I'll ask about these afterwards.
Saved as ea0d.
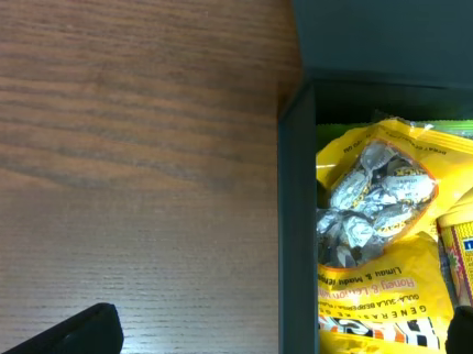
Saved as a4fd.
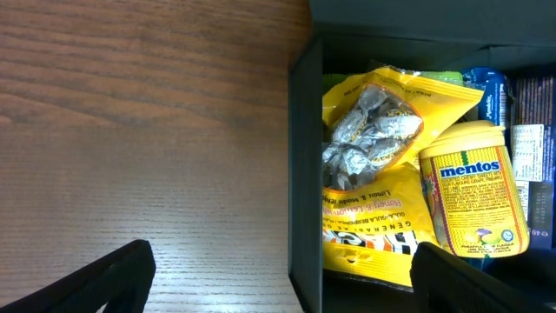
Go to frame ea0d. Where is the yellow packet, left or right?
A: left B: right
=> B
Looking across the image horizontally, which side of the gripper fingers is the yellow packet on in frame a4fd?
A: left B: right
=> B
